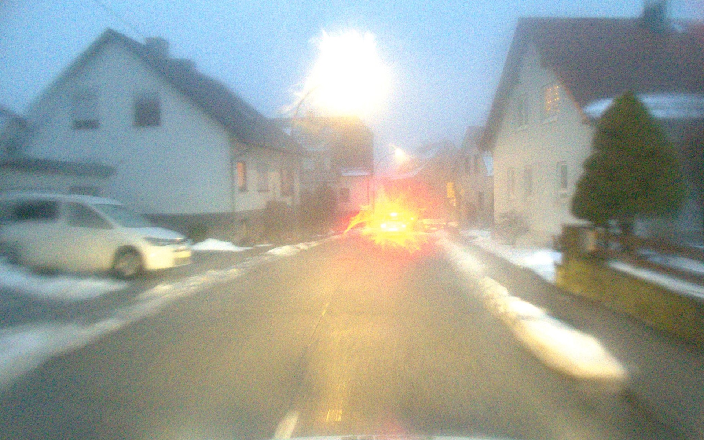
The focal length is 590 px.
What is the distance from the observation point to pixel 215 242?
21719mm

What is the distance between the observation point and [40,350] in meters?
6.52

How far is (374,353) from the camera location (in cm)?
675

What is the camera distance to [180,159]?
81.4 ft

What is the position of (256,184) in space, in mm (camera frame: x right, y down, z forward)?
(-4758, -1442, 27888)

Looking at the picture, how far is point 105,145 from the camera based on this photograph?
25.3 metres

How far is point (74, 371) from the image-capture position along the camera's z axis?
19.1 ft

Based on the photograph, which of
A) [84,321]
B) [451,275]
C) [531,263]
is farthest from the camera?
[531,263]

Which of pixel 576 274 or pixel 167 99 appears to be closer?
pixel 576 274

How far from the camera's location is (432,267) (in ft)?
54.4

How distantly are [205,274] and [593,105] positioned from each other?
12771 mm

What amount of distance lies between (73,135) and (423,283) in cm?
1907

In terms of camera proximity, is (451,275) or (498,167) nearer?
(451,275)

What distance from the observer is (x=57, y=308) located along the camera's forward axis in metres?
9.18

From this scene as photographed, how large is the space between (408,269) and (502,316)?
23.2 ft

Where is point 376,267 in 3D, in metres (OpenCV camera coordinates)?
(0.51, 1.36, 16.72)

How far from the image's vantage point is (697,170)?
39.9ft

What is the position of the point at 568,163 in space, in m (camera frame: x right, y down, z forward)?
(7.54, -1.80, 21.18)

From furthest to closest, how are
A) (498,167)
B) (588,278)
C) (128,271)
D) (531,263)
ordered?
(498,167) → (531,263) → (128,271) → (588,278)

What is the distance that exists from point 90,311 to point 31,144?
20052mm

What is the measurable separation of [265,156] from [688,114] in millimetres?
20672

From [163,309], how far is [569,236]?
7227mm

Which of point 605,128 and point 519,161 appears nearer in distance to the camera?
point 605,128
